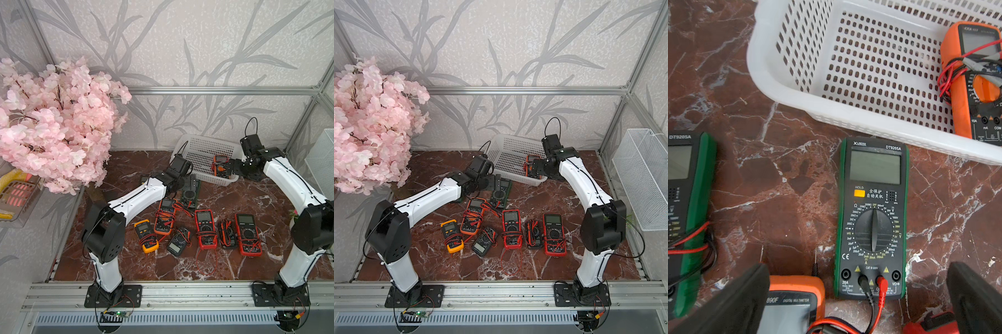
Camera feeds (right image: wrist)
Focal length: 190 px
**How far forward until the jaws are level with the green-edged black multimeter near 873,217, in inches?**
4.0

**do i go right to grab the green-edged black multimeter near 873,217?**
Yep

